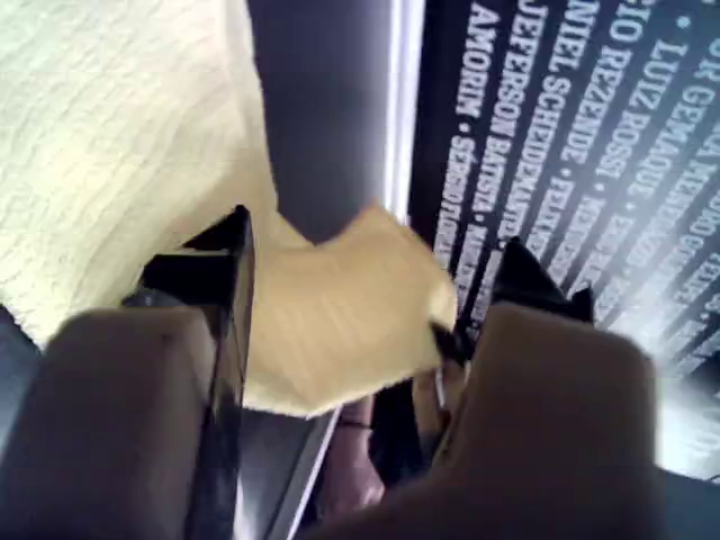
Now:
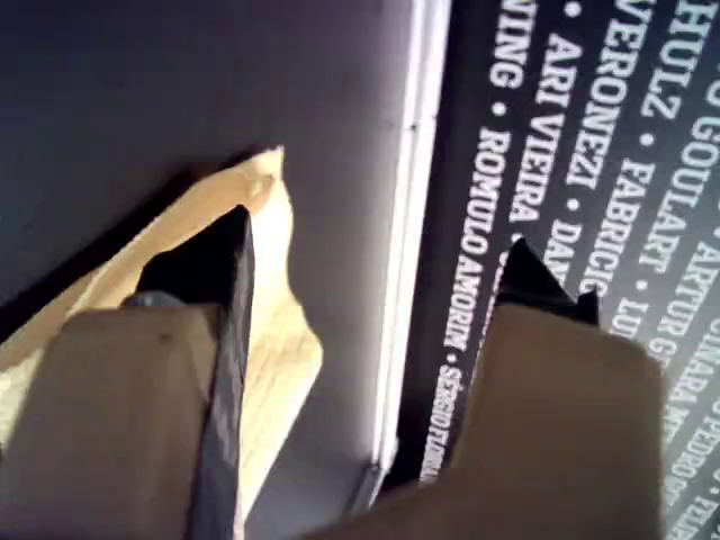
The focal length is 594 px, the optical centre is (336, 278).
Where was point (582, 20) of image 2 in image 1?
out of view
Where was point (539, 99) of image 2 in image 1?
out of view
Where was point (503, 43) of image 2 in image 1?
out of view
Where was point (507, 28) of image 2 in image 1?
out of view
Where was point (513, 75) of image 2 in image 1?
out of view
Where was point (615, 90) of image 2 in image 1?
out of view
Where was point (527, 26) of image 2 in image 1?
out of view
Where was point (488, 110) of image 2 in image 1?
out of view
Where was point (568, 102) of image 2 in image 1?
out of view
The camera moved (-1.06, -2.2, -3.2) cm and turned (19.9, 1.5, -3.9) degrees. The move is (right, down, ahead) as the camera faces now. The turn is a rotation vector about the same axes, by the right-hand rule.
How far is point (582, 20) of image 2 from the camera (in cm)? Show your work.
Same point in image 1: out of view, so can't triangulate
Depth by eye: about 47.4 cm
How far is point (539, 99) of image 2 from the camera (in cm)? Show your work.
Same point in image 1: out of view, so can't triangulate
Depth by eye: about 52.7 cm
